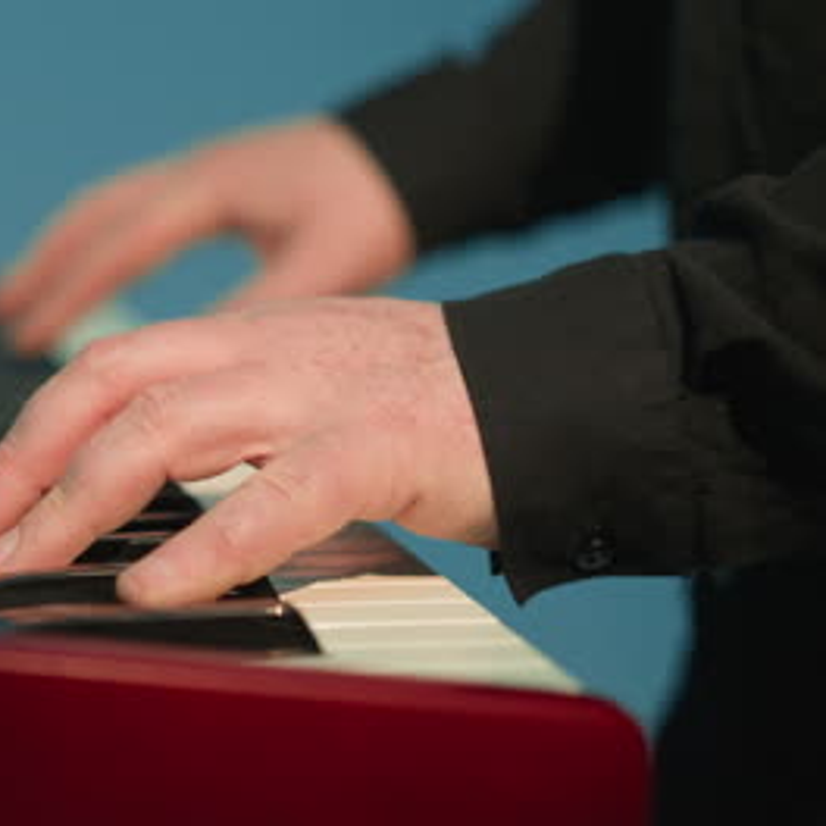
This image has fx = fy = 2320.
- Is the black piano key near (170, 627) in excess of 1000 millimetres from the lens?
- nope
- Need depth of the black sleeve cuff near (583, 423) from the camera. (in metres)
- 0.65 metres
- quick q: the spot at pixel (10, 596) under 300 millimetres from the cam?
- nope
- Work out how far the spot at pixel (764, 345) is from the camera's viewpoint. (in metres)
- 0.64 metres
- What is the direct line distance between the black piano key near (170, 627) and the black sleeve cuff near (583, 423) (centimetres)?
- 14 centimetres
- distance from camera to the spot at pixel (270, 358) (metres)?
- 0.66 metres
